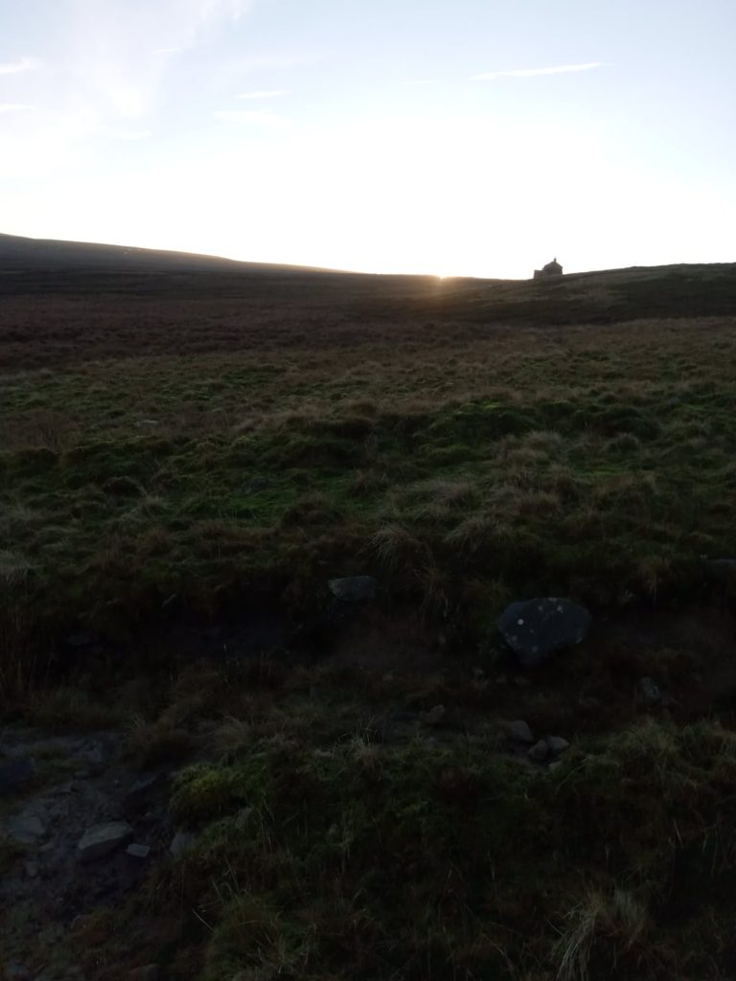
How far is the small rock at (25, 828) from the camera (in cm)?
534.0
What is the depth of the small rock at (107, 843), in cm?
516.8
